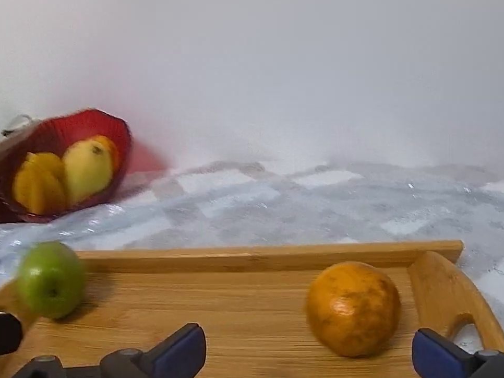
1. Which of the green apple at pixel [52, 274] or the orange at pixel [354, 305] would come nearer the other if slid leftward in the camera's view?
the orange
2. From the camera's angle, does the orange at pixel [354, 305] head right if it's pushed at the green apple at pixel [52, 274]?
no
